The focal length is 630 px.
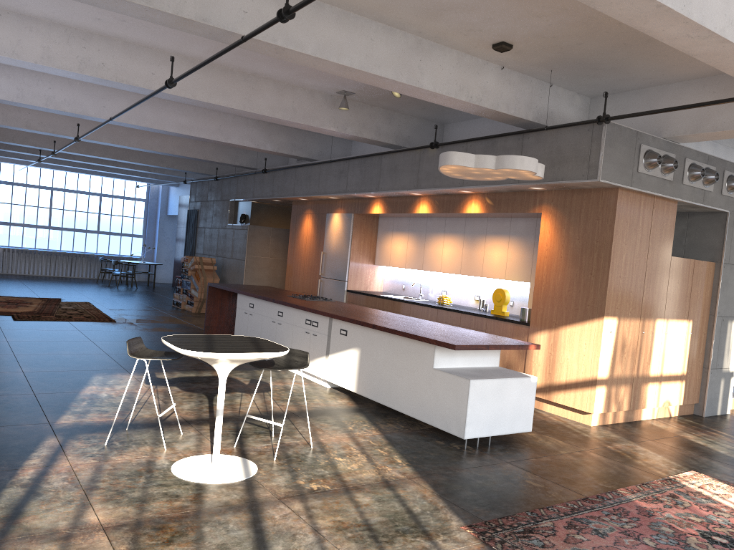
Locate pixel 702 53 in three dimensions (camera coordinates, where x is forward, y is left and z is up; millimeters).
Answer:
(4834, -2344, 1795)

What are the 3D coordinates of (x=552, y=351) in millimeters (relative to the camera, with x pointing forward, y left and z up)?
(7674, -1914, -755)

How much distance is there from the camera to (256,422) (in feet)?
19.9

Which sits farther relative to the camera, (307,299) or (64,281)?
(64,281)

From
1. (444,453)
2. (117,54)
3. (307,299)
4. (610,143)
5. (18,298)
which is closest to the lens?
(444,453)

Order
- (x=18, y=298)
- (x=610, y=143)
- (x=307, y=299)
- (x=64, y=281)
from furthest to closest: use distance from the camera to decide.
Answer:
(x=64, y=281) > (x=18, y=298) > (x=307, y=299) > (x=610, y=143)

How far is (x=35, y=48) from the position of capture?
7046 millimetres

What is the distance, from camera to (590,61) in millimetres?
6740

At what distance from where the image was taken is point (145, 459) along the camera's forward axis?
188 inches

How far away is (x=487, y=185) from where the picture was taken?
804cm

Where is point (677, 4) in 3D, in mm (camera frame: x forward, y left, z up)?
(4133, -1846, 1852)

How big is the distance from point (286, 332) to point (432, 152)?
10.7ft

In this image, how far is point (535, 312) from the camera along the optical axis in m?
7.93

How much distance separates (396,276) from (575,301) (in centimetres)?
480

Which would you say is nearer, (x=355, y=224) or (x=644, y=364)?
(x=644, y=364)

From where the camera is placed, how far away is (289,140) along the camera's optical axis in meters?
12.0

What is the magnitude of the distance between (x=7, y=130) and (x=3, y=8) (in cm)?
865

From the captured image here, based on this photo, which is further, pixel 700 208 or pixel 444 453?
pixel 700 208

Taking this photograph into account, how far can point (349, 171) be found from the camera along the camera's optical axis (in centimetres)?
1081

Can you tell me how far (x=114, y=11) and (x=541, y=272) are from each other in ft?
17.5

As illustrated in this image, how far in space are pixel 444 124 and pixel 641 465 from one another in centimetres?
647

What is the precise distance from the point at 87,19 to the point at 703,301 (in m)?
8.13

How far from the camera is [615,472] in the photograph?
5.59 m
